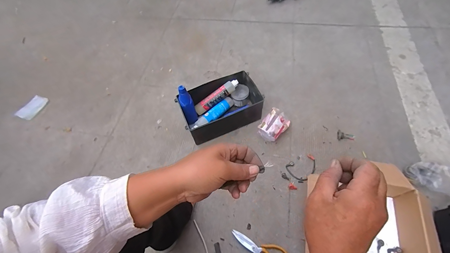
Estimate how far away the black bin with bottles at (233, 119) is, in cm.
93.8
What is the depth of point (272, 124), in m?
0.863
